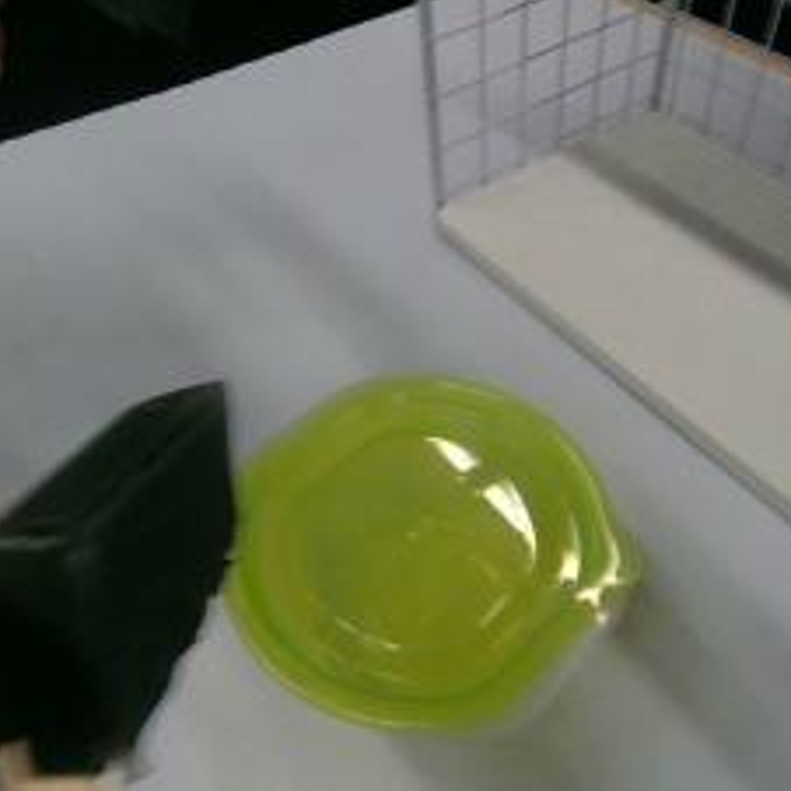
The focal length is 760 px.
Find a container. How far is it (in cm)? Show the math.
Location: (421, 544)
Edge pixels: (284, 679), (551, 422)
Apparent size = √((551 − 284)² + (679 − 422)²) = 371 px
True size ≈ 10.1 cm
Distance from the camera = focal length × true size ÷ apparent size = 760 × 10.1 ÷ 371 = 20.7 cm
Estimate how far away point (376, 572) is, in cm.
21.1
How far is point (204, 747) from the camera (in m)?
0.228
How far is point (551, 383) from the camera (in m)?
0.319
